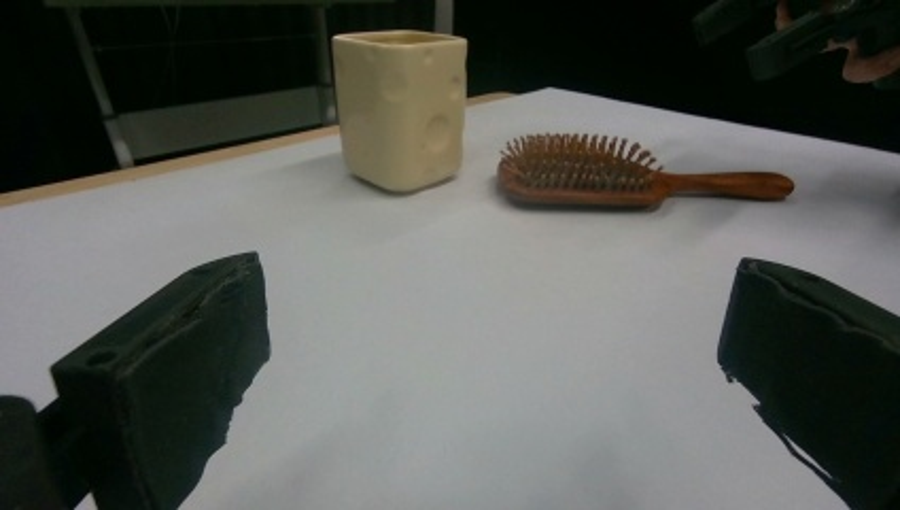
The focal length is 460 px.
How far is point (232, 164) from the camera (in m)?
0.43
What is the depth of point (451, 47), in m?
0.34
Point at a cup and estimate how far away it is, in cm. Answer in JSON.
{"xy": [397, 66], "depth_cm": 31.4}
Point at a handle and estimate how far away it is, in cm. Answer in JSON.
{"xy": [746, 185], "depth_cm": 36.7}
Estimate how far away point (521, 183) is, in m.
0.35
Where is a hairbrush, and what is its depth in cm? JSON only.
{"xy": [557, 168], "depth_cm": 35.3}
